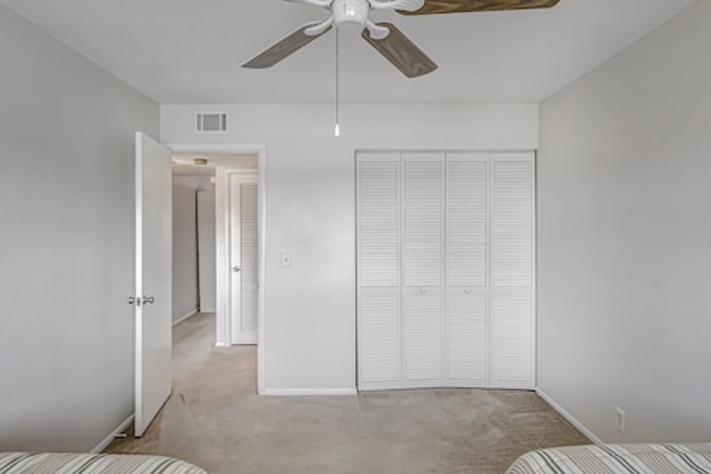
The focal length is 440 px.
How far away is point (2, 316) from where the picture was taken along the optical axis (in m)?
1.87

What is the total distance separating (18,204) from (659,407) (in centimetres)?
313

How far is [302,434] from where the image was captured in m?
2.93

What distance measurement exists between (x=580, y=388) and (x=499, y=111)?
2120mm

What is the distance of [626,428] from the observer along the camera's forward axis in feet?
7.99

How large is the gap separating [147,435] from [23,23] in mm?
2449

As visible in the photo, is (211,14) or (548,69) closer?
(211,14)

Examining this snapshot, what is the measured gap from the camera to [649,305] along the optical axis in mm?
2235

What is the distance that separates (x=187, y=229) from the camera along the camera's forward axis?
21.4 feet

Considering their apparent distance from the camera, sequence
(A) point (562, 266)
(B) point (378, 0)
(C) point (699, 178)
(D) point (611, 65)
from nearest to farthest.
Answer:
1. (B) point (378, 0)
2. (C) point (699, 178)
3. (D) point (611, 65)
4. (A) point (562, 266)

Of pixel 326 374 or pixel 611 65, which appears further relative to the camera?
pixel 326 374

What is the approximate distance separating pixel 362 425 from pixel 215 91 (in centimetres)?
257

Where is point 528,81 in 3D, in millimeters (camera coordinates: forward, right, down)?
(2956, 1183, -1072)

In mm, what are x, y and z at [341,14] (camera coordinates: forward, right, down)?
(1195, -40, -627)

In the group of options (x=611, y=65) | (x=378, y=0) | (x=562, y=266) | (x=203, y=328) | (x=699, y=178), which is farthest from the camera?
(x=203, y=328)

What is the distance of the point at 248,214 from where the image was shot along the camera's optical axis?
5043 mm

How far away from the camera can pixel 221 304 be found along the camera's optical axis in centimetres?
503

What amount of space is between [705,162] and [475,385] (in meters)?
2.43

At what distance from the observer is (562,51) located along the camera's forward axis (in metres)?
2.40

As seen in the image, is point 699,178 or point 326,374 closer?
point 699,178

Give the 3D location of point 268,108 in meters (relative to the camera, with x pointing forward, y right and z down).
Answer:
(3.49, -0.71, -1.05)

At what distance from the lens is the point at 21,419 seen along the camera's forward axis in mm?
1990

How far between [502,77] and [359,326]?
217 centimetres
